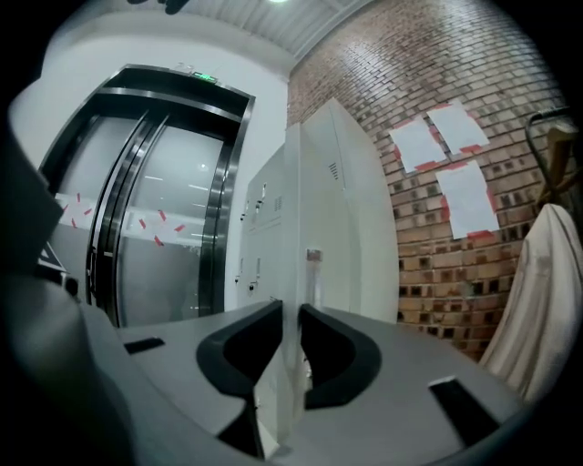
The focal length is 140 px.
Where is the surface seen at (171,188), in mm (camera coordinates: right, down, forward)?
(-1038, -365, 939)

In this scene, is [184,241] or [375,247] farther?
[184,241]

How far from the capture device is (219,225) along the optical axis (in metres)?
0.960

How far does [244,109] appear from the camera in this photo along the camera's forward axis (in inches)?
54.84

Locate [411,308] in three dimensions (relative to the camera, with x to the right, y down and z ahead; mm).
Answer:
(523, 339, 443)

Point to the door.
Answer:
(347, 237)

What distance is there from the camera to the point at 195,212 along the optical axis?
1043 millimetres

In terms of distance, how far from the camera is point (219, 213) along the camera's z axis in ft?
3.213

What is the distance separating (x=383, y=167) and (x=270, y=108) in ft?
6.404

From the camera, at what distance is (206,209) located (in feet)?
3.615

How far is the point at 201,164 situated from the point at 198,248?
81.8cm

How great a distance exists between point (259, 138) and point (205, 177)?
735mm

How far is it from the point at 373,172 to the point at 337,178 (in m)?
0.246

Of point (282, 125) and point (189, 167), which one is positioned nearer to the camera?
point (189, 167)

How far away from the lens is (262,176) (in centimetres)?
86.7

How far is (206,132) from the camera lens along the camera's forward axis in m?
1.172

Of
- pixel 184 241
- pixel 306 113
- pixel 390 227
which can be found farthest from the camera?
pixel 306 113

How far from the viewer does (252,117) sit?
4.532ft
